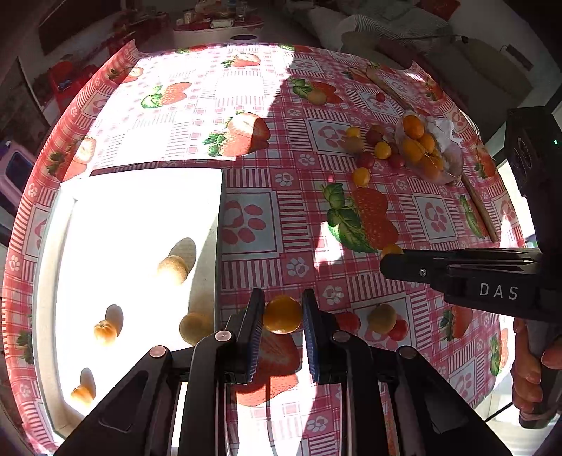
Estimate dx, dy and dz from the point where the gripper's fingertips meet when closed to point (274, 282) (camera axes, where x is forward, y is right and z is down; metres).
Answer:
(0.048, -0.007, 0.002)

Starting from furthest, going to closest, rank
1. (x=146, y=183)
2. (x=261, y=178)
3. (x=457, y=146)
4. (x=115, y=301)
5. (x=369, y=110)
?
1. (x=369, y=110)
2. (x=457, y=146)
3. (x=261, y=178)
4. (x=146, y=183)
5. (x=115, y=301)

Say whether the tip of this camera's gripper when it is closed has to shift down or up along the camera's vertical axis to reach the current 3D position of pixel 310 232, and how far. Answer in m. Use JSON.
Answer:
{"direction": "up", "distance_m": 0.041}

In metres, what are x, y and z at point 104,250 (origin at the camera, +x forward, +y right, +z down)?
(0.157, -0.172, 0.011)

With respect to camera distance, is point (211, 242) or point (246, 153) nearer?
point (211, 242)

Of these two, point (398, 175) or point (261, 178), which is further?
point (398, 175)

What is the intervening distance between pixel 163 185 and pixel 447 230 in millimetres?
340

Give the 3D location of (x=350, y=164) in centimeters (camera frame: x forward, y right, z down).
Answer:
(24.0, 8.1, -8.9)

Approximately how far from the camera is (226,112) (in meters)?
0.24

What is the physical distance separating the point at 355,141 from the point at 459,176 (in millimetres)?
159

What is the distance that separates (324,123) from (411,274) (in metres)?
0.23

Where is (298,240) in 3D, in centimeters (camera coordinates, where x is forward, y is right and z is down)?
(19.5, 1.3, 0.1)

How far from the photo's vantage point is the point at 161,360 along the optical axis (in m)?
0.06

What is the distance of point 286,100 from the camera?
272 mm

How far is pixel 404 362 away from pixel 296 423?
140 mm

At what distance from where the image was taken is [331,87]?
0.31 m

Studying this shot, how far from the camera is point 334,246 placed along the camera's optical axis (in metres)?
0.20

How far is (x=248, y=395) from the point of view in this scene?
0.14 m

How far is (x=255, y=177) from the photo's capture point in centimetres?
21.2

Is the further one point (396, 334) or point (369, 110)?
point (369, 110)

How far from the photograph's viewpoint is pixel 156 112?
23.3 cm

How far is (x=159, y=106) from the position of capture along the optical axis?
239 mm

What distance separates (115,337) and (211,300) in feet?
0.31

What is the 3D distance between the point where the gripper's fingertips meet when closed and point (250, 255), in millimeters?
63

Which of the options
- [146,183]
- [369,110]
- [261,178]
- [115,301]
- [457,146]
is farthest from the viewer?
[369,110]

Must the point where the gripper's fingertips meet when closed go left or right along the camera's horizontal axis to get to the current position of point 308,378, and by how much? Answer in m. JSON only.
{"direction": "right", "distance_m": 0.022}

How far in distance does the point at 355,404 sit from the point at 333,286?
14.1cm
